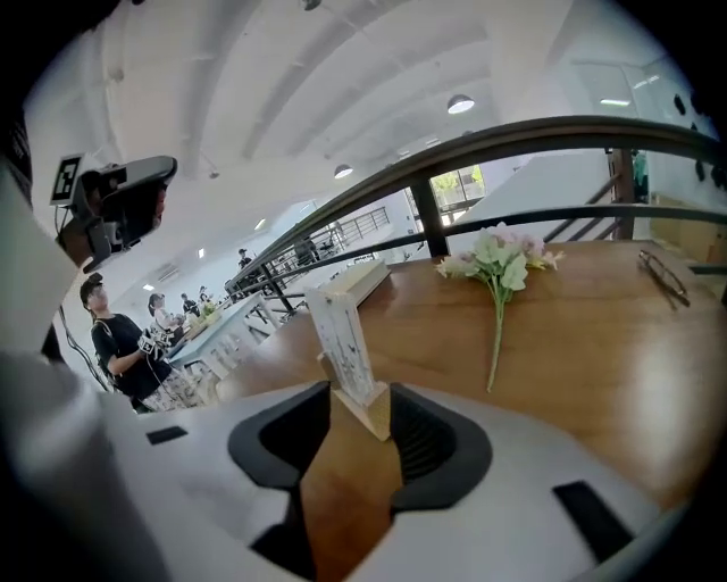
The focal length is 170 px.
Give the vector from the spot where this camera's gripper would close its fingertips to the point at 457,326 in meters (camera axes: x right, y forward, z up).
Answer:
(0.140, 0.117, 0.010)

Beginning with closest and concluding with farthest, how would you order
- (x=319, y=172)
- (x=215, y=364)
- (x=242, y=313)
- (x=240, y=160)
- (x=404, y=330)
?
(x=404, y=330), (x=215, y=364), (x=242, y=313), (x=240, y=160), (x=319, y=172)

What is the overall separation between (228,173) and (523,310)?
554.5 cm

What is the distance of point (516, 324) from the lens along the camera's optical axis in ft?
0.570

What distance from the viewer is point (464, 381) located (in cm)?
15.4

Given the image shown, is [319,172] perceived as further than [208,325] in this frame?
Yes

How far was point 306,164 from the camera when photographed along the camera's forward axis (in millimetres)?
4262

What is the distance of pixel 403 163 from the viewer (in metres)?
0.411

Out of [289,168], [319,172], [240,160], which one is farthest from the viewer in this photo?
[319,172]

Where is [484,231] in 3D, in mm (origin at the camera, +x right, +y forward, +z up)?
(217, 259, 117)

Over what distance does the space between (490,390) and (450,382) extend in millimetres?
42

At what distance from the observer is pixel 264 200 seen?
3.960 metres

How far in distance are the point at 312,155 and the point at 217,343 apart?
5.732 meters

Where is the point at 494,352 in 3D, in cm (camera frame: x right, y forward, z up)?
(14.6, 15.8, -6.3)

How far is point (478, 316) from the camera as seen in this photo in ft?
0.718

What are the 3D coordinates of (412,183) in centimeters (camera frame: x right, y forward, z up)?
(14.3, 43.3, 32.6)

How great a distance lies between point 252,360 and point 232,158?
16.518 feet

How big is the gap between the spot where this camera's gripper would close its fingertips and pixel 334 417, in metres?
0.126

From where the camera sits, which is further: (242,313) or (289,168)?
(289,168)

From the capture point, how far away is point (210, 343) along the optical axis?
81.6cm

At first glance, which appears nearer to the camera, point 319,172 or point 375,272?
point 375,272

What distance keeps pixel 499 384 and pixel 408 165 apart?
0.531m

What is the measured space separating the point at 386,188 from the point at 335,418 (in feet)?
1.904

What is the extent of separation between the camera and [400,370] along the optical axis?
205mm

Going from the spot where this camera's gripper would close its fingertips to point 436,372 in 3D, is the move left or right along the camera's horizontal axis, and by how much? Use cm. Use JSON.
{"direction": "right", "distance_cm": 9.1}

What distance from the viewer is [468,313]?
23.4 centimetres

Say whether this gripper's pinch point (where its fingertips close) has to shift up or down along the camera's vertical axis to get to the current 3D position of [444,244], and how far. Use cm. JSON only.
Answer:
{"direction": "up", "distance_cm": 21.3}
